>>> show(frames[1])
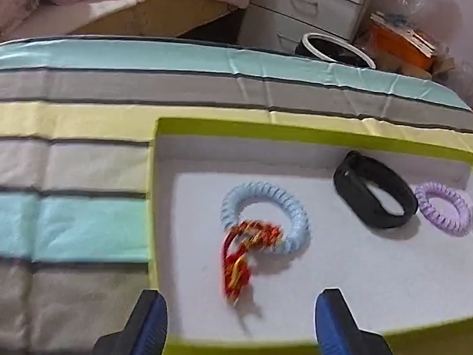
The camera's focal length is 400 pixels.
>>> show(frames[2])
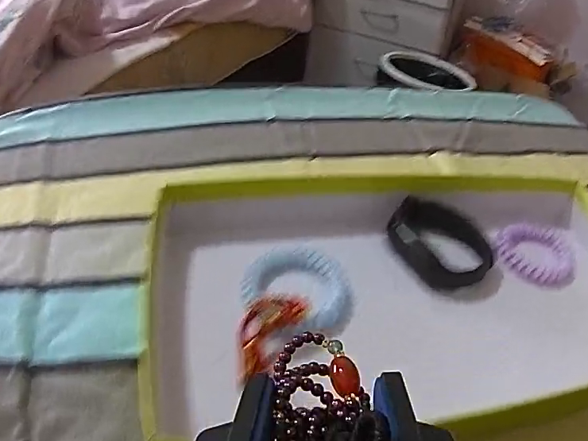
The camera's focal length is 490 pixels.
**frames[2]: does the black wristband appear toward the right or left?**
Right

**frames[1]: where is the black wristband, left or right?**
Right

